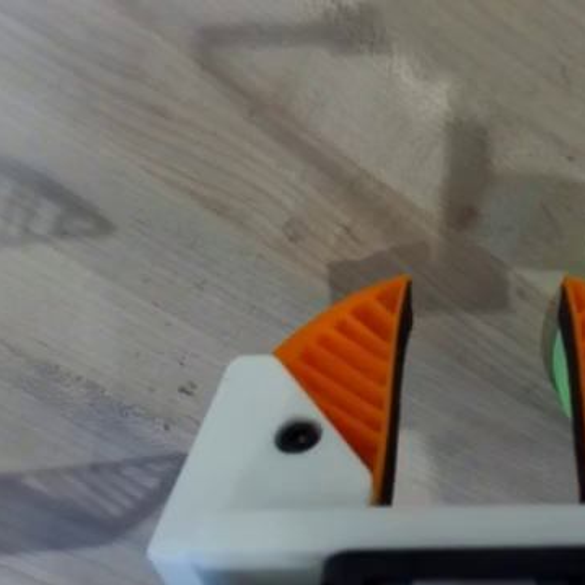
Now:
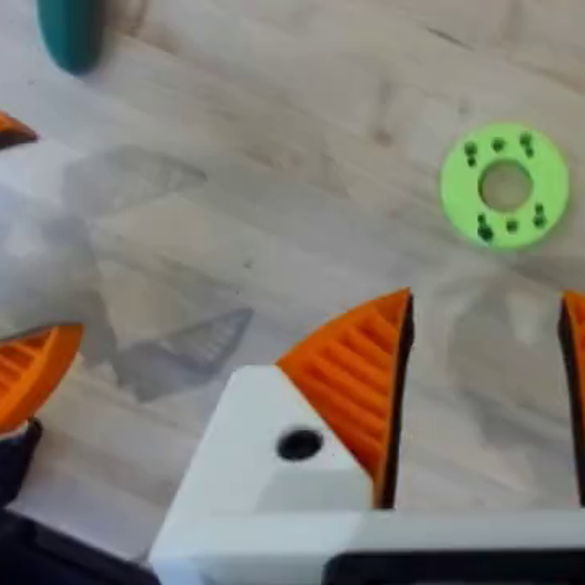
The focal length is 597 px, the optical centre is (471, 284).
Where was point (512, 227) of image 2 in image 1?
out of view
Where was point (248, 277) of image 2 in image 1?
[188, 410]
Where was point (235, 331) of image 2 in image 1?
[159, 483]
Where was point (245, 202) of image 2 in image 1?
[191, 290]
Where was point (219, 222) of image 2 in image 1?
[138, 315]
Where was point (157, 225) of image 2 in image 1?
[15, 298]
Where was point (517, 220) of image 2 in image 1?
out of view
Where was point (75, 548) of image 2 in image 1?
out of view
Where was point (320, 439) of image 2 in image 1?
on the gripper
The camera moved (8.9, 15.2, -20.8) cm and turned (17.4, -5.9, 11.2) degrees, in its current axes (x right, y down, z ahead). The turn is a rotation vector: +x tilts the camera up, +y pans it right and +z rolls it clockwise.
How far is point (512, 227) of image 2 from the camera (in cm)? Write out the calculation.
Same point in image 1: out of view, so can't triangulate
Depth ≈ 42.2 cm
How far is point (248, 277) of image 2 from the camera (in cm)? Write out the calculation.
Same point in image 1: (188, 410)
Lens distortion: small
Corrected for the turn = (188, 410) rotated by (-17.4, 5.9, -11.2) degrees = (279, 662)
Disparity in y = 662 − 277 = 385 px
Pixels from centre = 662 − 284 = 378 px
Depth = (focal length × move down − pixels from centre × move ahead) ÷ disparity = (597 × 15.2 − 378 × (-20.8)) ÷ 385 = (9074.4 − (-7862.4)) ÷ 385 = 16936.8 ÷ 385 = 44.0 cm
